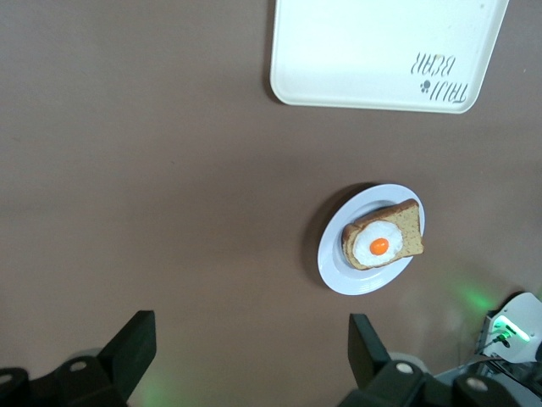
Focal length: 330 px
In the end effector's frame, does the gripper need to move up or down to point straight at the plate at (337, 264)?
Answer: down
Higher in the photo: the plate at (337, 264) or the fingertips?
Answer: the plate at (337, 264)
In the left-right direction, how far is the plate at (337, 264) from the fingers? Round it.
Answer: right: 12 centimetres
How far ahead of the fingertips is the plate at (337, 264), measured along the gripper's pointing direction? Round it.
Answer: around 41 centimetres
